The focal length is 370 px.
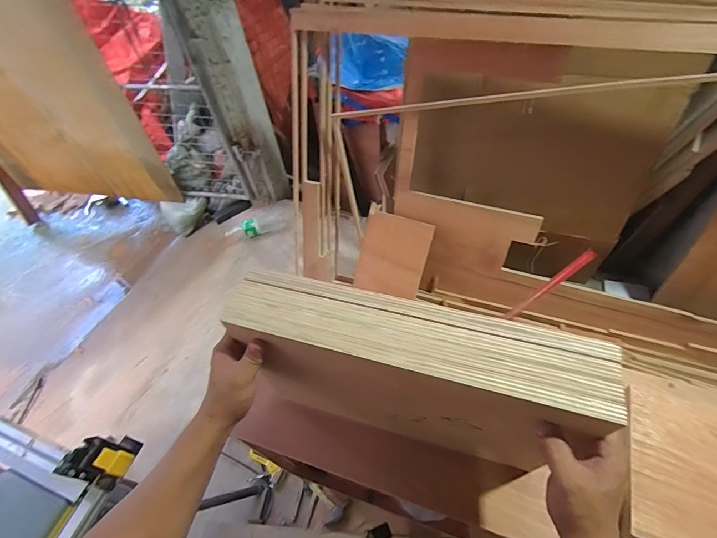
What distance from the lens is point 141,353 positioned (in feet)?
6.42

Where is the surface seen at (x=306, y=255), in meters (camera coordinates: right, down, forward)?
(-0.245, -0.062, 1.765)

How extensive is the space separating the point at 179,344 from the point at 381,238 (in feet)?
3.95

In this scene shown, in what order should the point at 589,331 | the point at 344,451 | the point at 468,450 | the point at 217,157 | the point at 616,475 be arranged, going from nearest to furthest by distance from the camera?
the point at 616,475 → the point at 468,450 → the point at 344,451 → the point at 589,331 → the point at 217,157

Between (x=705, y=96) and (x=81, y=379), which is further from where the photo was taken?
(x=81, y=379)

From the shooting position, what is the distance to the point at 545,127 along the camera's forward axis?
1452 mm

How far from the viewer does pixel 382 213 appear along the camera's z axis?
166.9 cm

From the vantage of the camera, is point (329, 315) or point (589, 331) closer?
point (329, 315)

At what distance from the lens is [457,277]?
1766 mm

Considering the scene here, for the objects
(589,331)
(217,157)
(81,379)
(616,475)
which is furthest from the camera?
(217,157)

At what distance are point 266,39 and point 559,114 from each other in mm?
1620

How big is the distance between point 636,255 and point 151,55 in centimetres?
284.9

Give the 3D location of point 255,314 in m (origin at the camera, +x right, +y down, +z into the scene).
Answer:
(-0.116, 0.052, 0.423)

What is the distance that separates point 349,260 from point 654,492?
1.74 m

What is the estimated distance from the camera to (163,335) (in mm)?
2020

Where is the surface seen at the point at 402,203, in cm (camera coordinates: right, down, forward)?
(19.9, -29.3, 167.7)

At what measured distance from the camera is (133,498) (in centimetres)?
39.8

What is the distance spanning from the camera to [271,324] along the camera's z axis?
415 mm

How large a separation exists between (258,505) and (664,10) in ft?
6.74

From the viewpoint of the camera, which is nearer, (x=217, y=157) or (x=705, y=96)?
(x=705, y=96)

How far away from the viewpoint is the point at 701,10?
1.02 meters

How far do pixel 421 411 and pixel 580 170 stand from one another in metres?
1.42

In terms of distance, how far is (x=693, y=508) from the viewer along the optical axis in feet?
1.62
